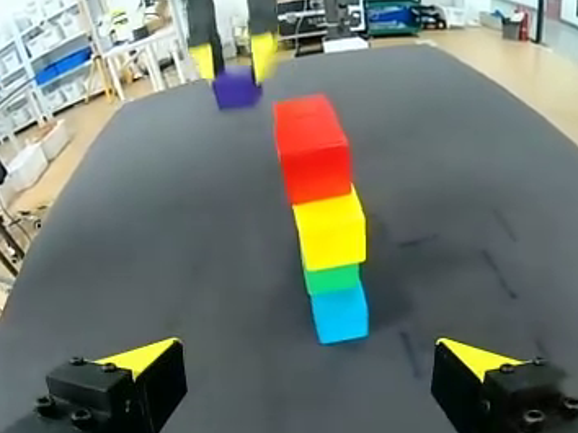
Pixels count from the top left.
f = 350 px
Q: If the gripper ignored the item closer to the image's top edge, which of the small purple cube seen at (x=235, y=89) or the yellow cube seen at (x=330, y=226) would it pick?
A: The yellow cube
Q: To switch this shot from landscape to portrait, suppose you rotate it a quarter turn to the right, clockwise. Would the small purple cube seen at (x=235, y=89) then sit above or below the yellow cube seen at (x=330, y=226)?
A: Above
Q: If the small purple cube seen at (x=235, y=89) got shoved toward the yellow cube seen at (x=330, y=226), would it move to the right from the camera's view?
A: Yes
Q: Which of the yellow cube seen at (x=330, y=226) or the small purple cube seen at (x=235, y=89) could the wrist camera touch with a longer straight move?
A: The small purple cube
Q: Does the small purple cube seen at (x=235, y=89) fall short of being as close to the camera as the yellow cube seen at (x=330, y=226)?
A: Yes
